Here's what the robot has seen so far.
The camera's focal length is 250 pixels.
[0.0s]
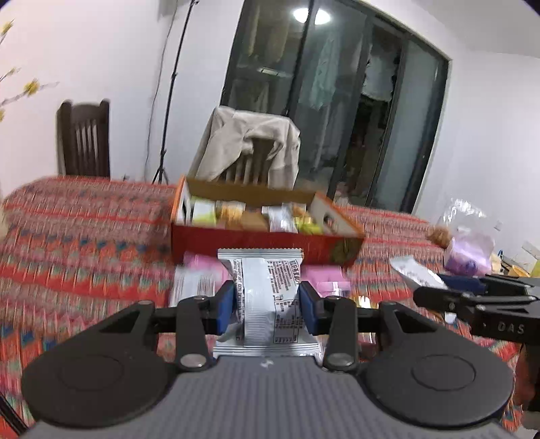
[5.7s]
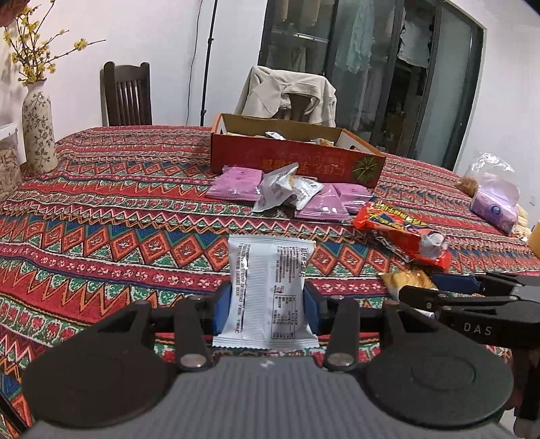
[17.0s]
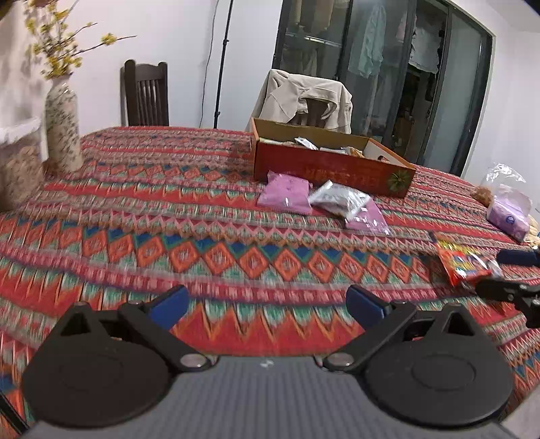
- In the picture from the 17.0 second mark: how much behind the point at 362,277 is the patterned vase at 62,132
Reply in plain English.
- 5.9 centimetres farther.
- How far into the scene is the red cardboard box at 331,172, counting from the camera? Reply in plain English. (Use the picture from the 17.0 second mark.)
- Depth: 42.5 centimetres.
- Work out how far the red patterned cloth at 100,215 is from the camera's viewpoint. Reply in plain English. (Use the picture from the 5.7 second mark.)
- Looks like 26.9 centimetres.
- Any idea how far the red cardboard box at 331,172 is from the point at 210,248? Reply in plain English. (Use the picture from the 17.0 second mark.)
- About 26.4 centimetres, straight-line.
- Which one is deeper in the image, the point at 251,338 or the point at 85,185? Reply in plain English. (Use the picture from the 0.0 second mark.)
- That's the point at 85,185.
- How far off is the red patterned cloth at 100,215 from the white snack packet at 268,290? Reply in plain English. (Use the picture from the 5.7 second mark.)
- Best guess: 25.0 centimetres.
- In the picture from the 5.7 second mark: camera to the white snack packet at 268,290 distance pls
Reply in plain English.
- The white snack packet at 268,290 sits about 14.2 centimetres away.
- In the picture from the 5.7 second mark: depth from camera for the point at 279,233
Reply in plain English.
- It's about 29.6 centimetres away.
